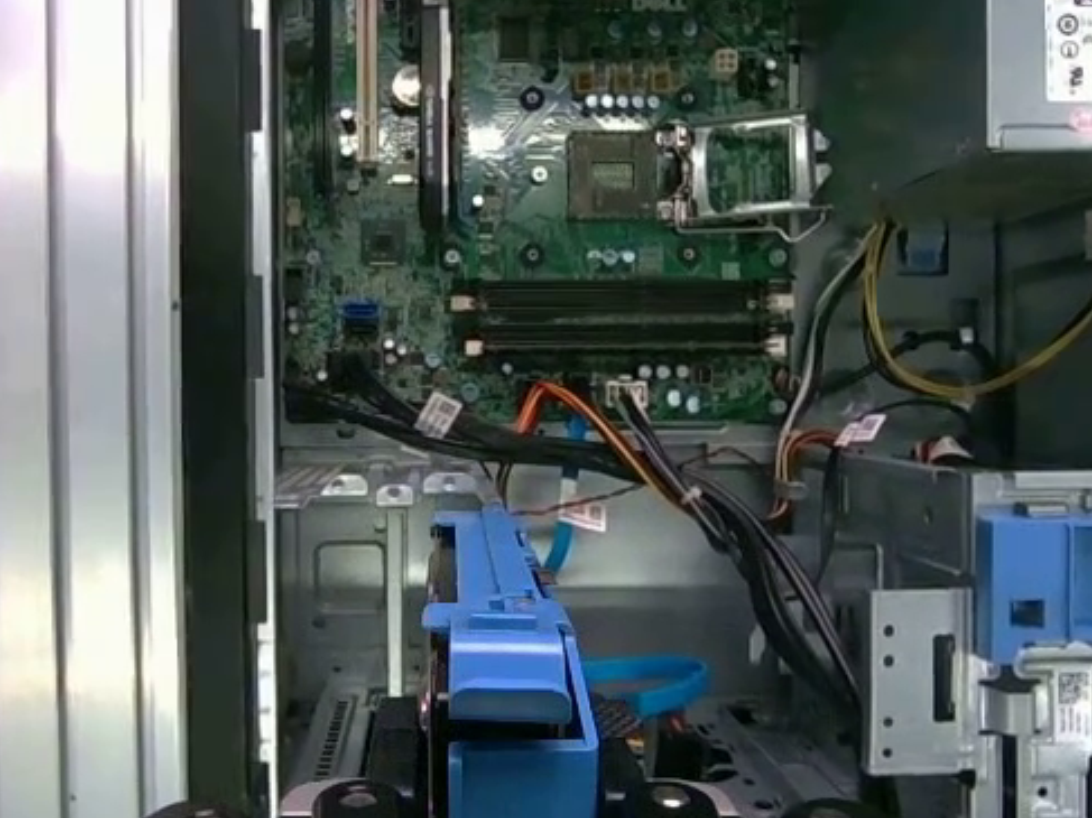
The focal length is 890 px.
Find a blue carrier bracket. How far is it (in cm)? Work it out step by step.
Position in the image: (523, 778)
Endpoints: (450, 723), (589, 712)
Size in pixels = sqrt((589 - 450)^2 + (723 - 712)^2) = 139 px
Physical size ≈ 2.1 cm
Depth = focal length * physical size / size in pixels = 890 * 2.1 / 139 = 13.4 cm
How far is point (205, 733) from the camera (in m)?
0.27
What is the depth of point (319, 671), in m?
0.44
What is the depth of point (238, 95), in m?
0.27
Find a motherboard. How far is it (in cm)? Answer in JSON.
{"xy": [507, 84], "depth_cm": 42.5}
